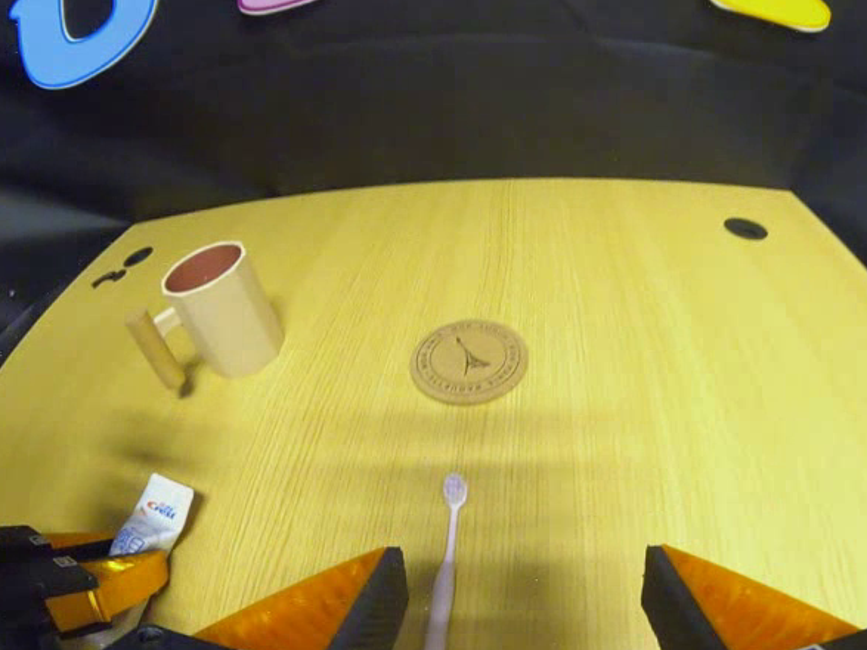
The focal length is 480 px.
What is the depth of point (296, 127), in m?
0.513
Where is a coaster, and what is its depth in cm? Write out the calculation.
Location: (468, 361)
Edges: (409, 362), (528, 362)
Span in pixels = 528 - 409 = 119 px
Actual span ≈ 9.3 cm
Distance from the camera = focal length * actual span / span in pixels = 480 * 9.3 / 119 = 37.5 cm
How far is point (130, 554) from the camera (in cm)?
20.5
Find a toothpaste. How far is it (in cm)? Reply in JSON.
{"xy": [152, 514], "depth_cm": 24.2}
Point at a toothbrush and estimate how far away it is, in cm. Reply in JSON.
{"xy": [439, 604], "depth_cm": 22.0}
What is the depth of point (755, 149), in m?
0.529
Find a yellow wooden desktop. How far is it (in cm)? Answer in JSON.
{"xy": [737, 429], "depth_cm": 30.6}
